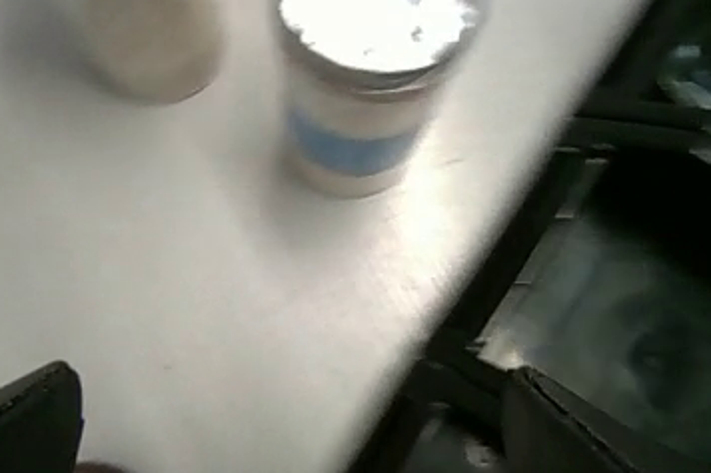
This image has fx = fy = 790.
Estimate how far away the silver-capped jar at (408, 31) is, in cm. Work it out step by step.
Actual size ≈ 5.4 cm
Edge pixels: (282, 47), (480, 22)
Apparent size = √((480 - 282)² + (47 - 22)²) = 200 px
Distance = focal length · actual size / apparent size = 790 · 5.4 / 200 = 21.3 cm
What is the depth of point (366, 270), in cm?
35.2
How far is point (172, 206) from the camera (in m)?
0.353
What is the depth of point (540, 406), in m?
0.124
